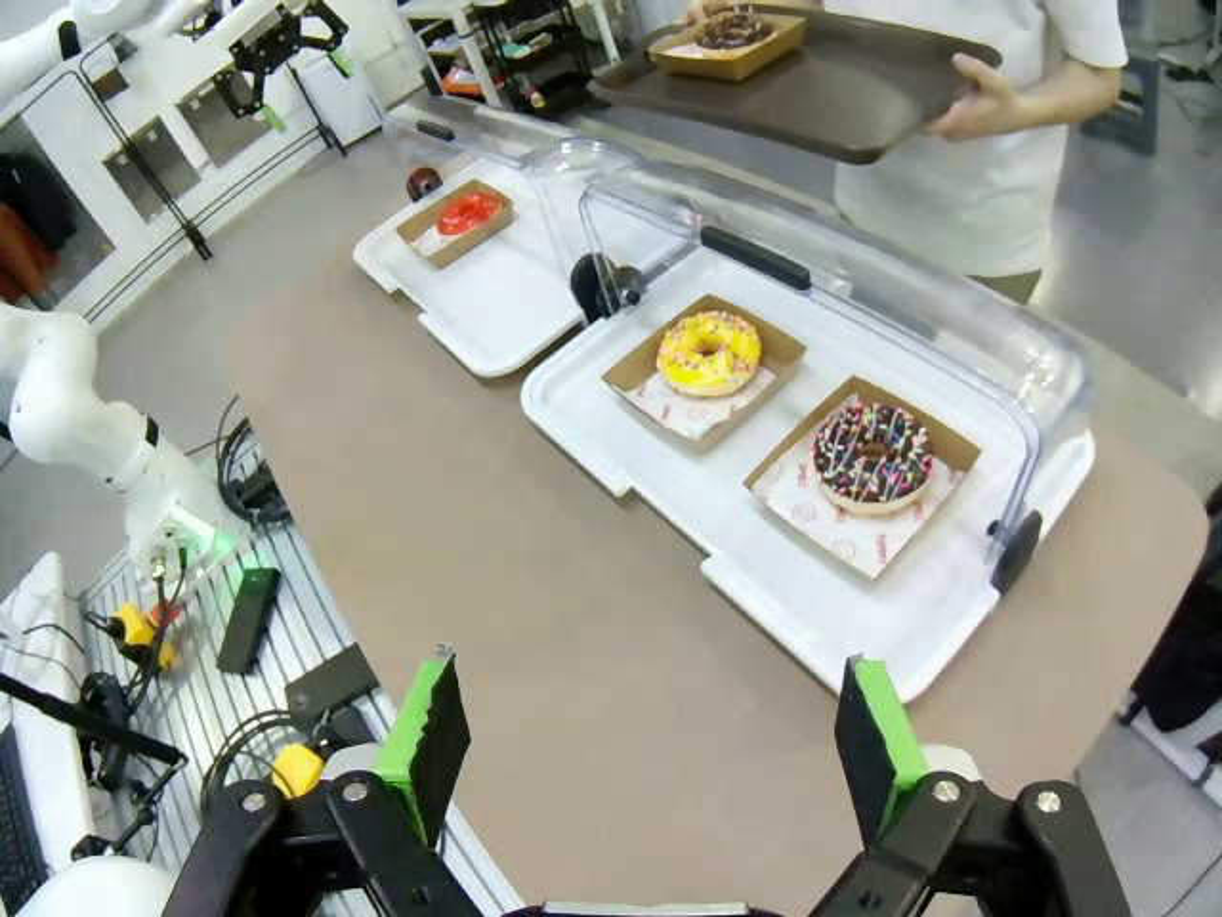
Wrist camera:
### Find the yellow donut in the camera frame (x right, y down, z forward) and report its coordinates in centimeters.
(9.0, -11.0, 62.3)

